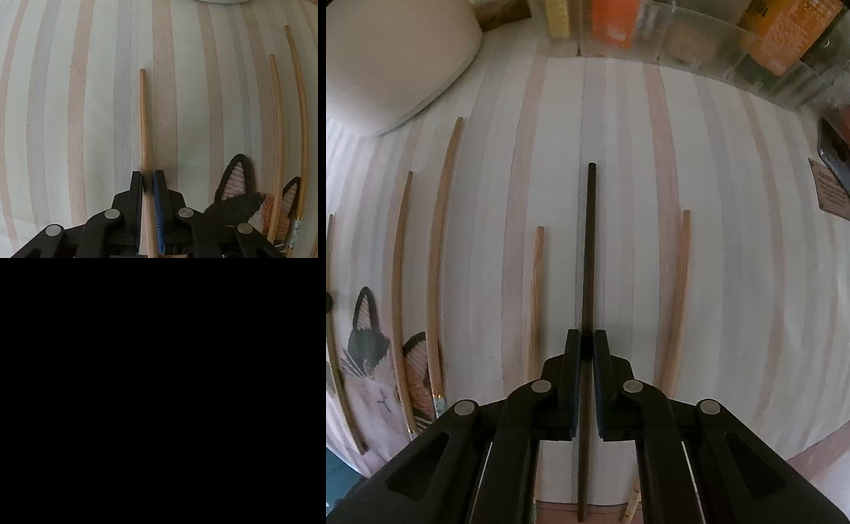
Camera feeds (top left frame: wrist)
### What's the z-distance of point column 50, row 49 from the camera? Tell me briefly.
Roughly 11.8 centimeters.

### What's the z-distance of the striped mat at column 36, row 102 from the camera? Tell me briefly.
Roughly 11.5 centimeters.

### What's the z-distance of the light wooden chopstick at column 144, row 121 from the camera? Tell me briefly.
Roughly 11.6 centimeters.

